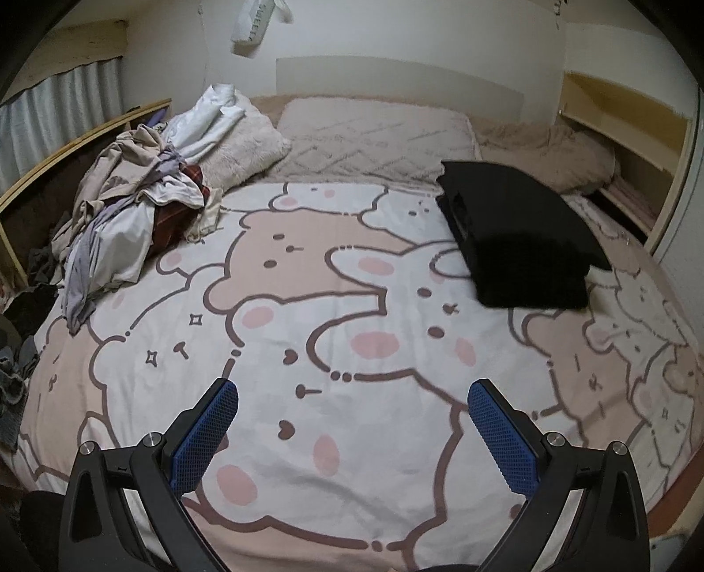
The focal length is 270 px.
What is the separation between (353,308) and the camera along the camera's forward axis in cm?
40.3

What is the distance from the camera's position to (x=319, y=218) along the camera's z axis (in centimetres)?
59.1

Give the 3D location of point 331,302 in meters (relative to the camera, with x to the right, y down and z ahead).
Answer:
(-0.031, 0.025, 0.409)

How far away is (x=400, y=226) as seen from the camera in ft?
1.89

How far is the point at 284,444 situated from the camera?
0.819ft

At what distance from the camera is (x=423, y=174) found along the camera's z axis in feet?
2.35

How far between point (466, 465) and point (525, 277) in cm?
29.9

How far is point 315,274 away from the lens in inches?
17.89

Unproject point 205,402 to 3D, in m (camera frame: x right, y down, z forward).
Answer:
(-0.055, 0.042, 0.084)

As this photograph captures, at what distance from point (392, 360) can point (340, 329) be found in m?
0.08

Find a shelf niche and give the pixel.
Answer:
(626,132)

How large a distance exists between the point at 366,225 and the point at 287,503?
51.7cm

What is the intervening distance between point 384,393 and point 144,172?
615 millimetres

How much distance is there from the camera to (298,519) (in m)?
0.19

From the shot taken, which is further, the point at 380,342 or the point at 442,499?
the point at 380,342

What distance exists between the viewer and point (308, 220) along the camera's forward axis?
1.902ft

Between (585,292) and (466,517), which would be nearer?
(466,517)

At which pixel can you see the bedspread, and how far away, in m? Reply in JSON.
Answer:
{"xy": [334, 308], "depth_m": 0.401}
